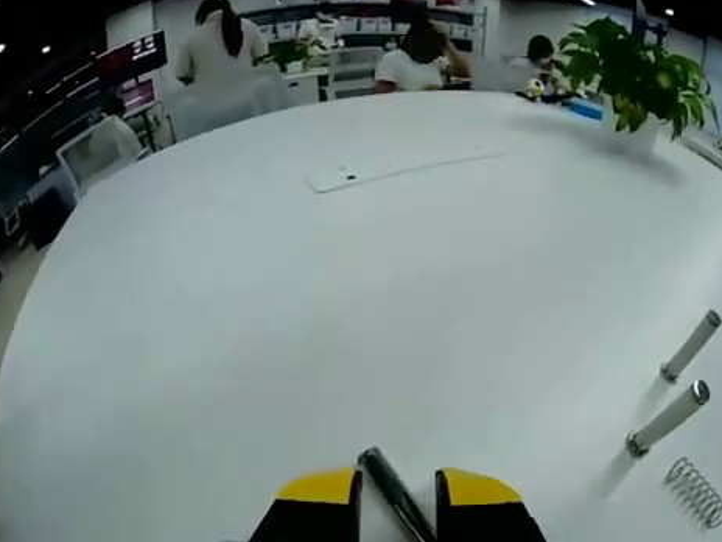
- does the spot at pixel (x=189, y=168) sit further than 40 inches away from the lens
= no
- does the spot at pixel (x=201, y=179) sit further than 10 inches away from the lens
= yes
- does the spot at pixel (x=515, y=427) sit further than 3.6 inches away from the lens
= yes
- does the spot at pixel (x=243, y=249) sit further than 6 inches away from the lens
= yes
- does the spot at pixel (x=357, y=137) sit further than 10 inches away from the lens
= yes
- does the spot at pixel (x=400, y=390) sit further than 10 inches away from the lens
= no
